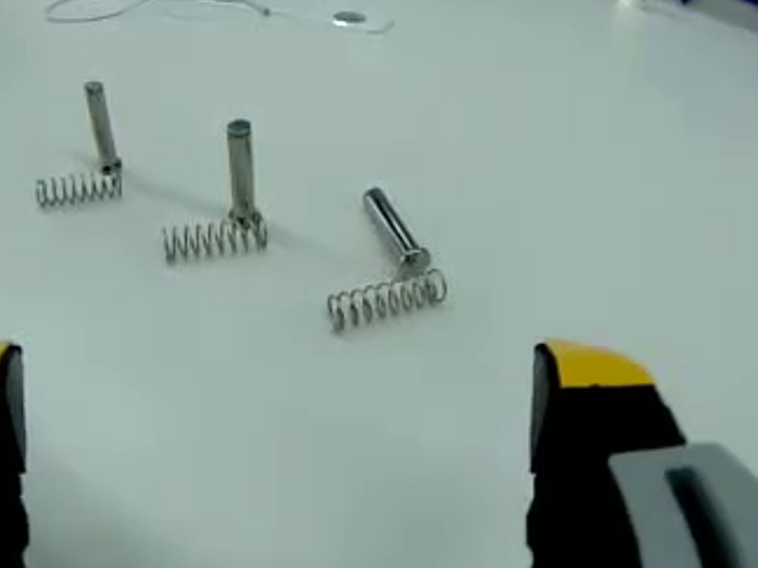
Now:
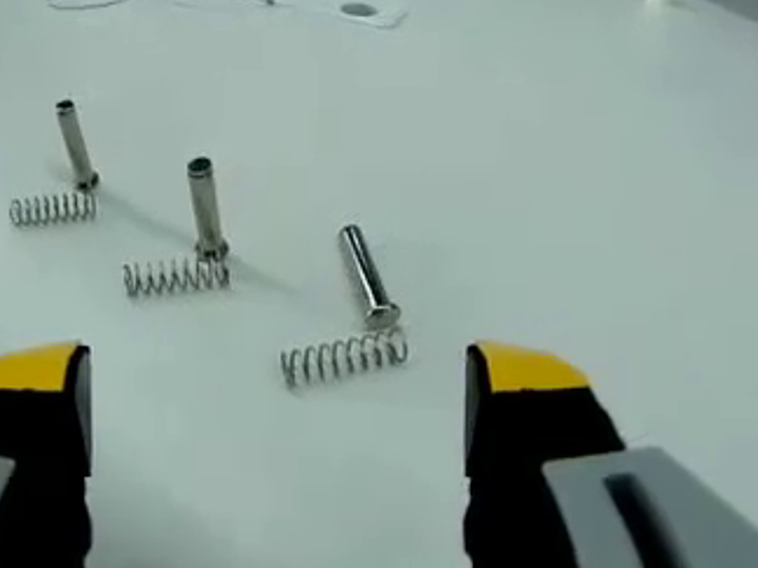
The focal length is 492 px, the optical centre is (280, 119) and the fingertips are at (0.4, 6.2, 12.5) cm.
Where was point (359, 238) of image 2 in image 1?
[383, 199]
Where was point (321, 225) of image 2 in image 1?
[344, 192]
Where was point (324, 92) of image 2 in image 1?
[328, 84]
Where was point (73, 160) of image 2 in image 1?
[99, 142]
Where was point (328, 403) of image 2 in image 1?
[370, 343]
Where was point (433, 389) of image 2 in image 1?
[472, 329]
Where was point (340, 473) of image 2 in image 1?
[394, 406]
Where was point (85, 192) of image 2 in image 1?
[109, 174]
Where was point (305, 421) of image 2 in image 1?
[348, 361]
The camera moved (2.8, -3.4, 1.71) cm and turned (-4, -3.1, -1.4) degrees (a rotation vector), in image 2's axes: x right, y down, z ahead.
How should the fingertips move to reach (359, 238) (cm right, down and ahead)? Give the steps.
Match in image 1: (383, 199)
Lens distortion: small
With the camera's turn undone = (383, 199) rotated by (4, 3.1, 1.4) degrees = (408, 168)
Parallax in y = 168 - 238 = -70 px
Pixels from centre = 168 - 119 = 49 px
Depth = (focal length × move down - pixels from centre × move ahead) / parallax = (492 × (-3.4) - 49 × 1.71) / (-70) = (-1672.8 - 83.79) / (-70) = -1756.59 / (-70) = 25.1 cm
Right of the camera ≈ 4.1 cm
Down from the camera ≈ 6.2 cm
Offset = (right, down, depth) - fingertips = (4.1, 6.2, 25.1) - (0.4, 6.2, 12.5) = (3.7, 0.0, 12.6) cm
Would the fingertips close on that exact spot? no
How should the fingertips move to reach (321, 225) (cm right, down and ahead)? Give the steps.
Match in image 1: (344, 192)
Lens distortion: small
With the camera's turn undone = (344, 192) rotated by (4, 3.1, 1.4) degrees = (369, 160)
Parallax in y = 160 - 225 = -65 px
Pixels from centre = 160 - 119 = 41 px
Depth = (focal length × move down - pixels from centre × move ahead) / parallax = (492 × (-3.4) - 41 × 1.71) / (-65) = (-1672.8 - 70.11) / (-65) = -1742.91 / (-65) = 26.8 cm
Right of the camera = (x - centre x) × depth / focal length = (321 - 280) × 26.8 / 492 = 2.2 cm
Down from the camera = (y - centre y) × depth / focal length = (225 - 119) × 26.8 / 492 = 5.8 cm
Offset = (right, down, depth) - fingertips = (2.2, 5.8, 26.8) - (0.4, 6.2, 12.5) = (1.8, -0.4, 14.3) cm
Would the fingertips close on that exact spot? no
